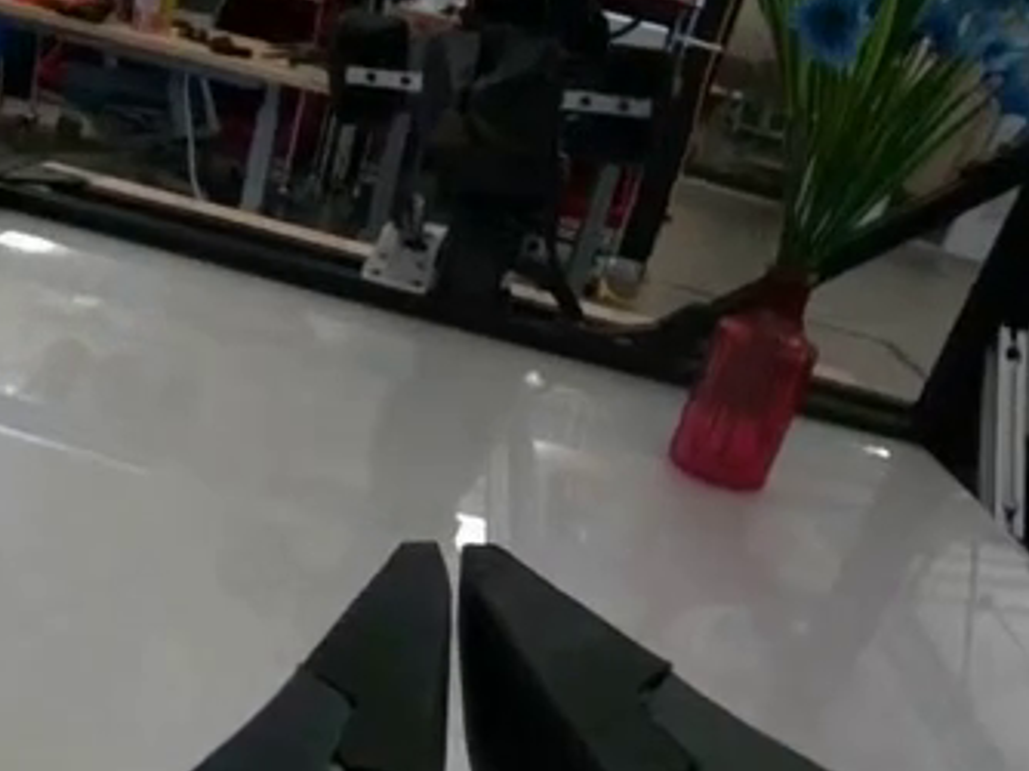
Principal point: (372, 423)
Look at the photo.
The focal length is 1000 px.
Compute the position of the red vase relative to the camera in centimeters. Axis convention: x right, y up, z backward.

(21.3, 0.3, -57.8)

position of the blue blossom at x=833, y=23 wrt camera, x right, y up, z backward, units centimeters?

(20.3, 17.5, -43.5)

